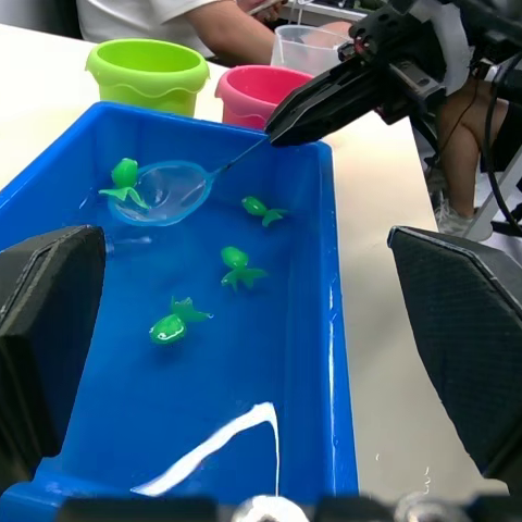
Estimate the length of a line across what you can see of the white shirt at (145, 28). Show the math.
Physical span ≈ 22.9 cm
Edge pixels: (82, 28), (193, 28)
Span in the image = 193 - 82 = 111 px
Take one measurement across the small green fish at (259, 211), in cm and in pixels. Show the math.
Physical span ≈ 3.0 cm
Edge pixels: (243, 205), (277, 219)
Span in the image = sqrt((277 - 243)^2 + (219 - 205)^2) = 37 px
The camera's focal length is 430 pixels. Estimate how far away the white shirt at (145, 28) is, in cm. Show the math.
Depth = focal length * physical span / span in the image = 430 * 22.9 / 111 = 88.7 cm
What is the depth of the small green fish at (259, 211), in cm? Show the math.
Depth = focal length * physical span / span in the image = 430 * 3.0 / 37 = 34.9 cm
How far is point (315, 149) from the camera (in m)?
0.288
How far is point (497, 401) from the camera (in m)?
0.064
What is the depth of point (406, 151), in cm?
53.4
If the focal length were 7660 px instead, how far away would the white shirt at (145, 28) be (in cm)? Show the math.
Depth = focal length * physical span / span in the image = 7660 * 22.9 / 111 = 1580.3 cm
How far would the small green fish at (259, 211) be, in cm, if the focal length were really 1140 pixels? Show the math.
Depth = focal length * physical span / span in the image = 1140 * 3.0 / 37 = 92.4 cm
